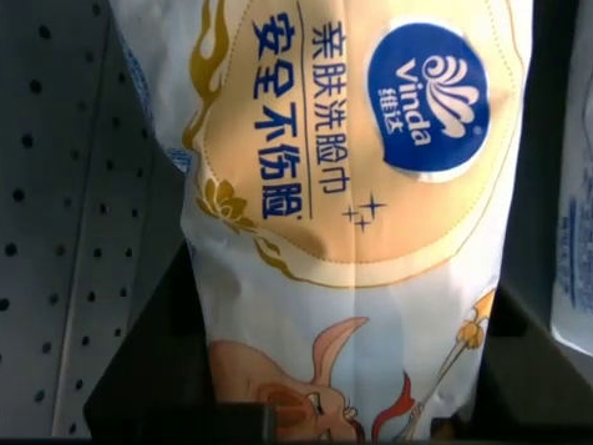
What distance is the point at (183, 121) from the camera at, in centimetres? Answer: 7.6 centimetres.
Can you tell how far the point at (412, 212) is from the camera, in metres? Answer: 0.073 metres.
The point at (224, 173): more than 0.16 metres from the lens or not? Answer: No.
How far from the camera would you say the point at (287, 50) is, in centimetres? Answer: 6.9 centimetres.
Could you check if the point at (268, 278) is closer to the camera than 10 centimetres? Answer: Yes.
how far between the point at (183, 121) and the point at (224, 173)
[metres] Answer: 0.013 metres.
